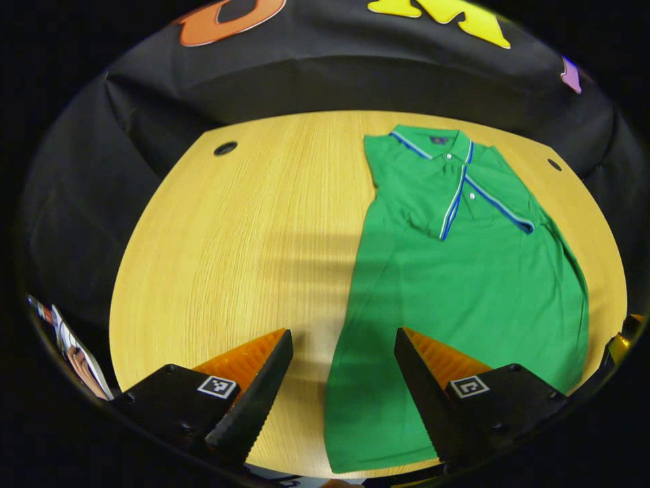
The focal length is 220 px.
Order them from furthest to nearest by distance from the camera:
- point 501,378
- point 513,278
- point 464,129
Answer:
1. point 464,129
2. point 513,278
3. point 501,378

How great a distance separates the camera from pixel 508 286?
18.2 centimetres

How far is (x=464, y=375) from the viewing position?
7.1 cm

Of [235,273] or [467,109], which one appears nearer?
[235,273]

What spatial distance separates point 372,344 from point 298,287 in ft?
0.326

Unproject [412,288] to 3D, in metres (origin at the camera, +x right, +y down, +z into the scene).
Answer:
(0.088, 0.051, 0.203)

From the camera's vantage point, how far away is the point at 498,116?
0.332 metres

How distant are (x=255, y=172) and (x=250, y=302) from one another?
23.1 centimetres

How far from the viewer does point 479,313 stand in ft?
0.575

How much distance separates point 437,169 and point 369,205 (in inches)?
5.59

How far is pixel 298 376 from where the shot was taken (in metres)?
0.174

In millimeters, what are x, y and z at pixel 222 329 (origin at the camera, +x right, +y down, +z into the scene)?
(-116, 106, 204)

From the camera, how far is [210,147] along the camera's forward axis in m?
0.392

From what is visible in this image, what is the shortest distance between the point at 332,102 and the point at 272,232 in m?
0.386

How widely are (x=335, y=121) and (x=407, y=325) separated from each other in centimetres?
44.3

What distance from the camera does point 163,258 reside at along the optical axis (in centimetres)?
25.9

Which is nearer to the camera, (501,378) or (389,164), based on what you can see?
(501,378)

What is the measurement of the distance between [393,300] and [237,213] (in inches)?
9.26

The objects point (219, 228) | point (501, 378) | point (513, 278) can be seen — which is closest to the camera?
point (501, 378)

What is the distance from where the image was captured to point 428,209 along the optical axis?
24.6 cm

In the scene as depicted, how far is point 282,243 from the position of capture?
251 millimetres

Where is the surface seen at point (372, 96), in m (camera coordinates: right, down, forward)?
(0.095, -0.381, 0.375)

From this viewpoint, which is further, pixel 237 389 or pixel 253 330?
pixel 253 330
